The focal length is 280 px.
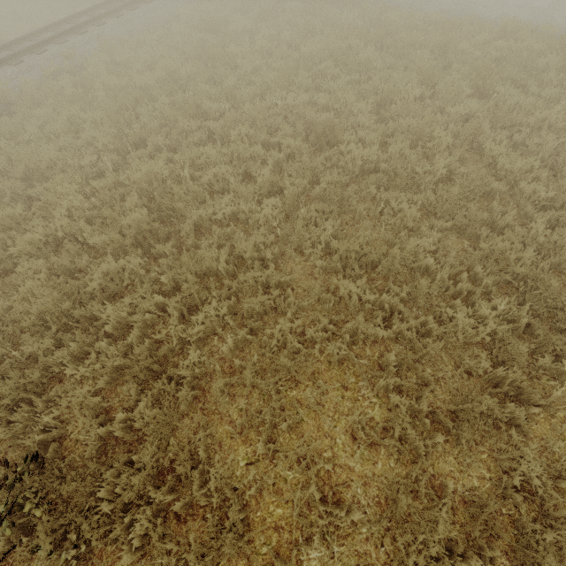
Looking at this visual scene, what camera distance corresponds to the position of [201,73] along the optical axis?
836cm

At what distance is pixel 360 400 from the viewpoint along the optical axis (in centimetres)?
370

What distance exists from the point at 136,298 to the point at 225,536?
3.43 m

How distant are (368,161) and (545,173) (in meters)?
3.18

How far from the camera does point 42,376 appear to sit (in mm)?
4156

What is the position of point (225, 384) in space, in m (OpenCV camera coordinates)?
(-0.79, 1.39, 3.88)

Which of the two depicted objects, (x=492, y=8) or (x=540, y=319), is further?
(x=492, y=8)

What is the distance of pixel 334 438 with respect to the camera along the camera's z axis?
3494 millimetres

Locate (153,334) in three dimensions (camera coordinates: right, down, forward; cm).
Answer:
(-207, 82, 451)

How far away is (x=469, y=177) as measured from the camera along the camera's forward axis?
5016 mm

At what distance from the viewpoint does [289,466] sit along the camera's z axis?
3.38 meters

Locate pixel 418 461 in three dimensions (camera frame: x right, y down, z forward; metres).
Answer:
(1.58, 2.07, 3.29)

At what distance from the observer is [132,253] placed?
492 cm

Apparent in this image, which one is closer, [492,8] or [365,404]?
[365,404]

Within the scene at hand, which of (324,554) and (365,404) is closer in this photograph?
(324,554)

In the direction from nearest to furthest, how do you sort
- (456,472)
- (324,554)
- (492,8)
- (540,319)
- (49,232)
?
(324,554) < (456,472) < (540,319) < (49,232) < (492,8)

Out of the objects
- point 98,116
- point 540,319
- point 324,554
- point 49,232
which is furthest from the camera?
point 98,116

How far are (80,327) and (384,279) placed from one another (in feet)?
16.8

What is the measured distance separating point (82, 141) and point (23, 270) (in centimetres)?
492

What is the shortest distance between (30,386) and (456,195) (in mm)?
7125

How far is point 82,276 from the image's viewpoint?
17.0 ft

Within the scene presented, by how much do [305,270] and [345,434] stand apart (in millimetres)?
2561

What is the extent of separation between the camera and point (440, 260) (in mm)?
4578
